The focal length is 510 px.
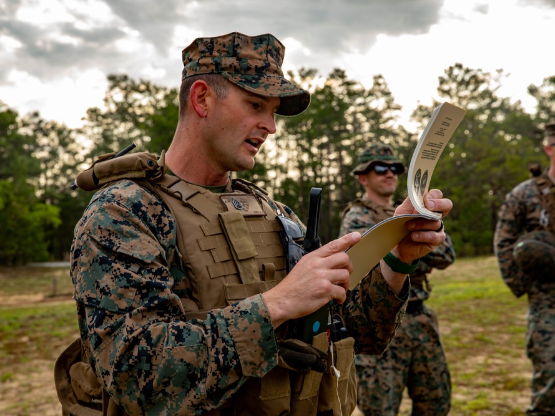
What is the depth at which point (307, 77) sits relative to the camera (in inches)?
1426

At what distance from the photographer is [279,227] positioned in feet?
6.93

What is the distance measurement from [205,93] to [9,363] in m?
7.98

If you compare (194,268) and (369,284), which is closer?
(194,268)

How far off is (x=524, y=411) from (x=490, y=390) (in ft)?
2.56

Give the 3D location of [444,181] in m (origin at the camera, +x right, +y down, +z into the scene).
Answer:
(11.44, -1.80, 35.09)

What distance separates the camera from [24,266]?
37656mm

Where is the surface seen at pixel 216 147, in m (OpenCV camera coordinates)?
(-0.24, -0.24, 2.01)

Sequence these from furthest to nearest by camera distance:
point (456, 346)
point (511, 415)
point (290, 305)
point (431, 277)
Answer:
point (431, 277) → point (456, 346) → point (511, 415) → point (290, 305)

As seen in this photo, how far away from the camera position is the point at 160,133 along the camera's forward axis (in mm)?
27097

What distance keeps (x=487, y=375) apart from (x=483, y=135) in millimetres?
31743

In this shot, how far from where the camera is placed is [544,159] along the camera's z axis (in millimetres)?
33127

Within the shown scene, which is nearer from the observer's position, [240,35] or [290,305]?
[290,305]

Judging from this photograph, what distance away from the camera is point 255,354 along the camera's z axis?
1569 millimetres

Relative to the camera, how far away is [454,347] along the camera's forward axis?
787 cm

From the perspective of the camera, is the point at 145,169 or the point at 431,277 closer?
the point at 145,169

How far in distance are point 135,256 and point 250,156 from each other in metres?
0.65

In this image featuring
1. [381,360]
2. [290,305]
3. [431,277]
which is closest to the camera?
[290,305]

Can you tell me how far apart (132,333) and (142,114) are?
41.3 metres

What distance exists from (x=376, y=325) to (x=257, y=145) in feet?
2.96

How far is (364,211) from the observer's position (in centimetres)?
463

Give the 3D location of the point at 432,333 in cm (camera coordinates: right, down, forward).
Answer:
(134, 109, 444)

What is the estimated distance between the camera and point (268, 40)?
2.10 metres
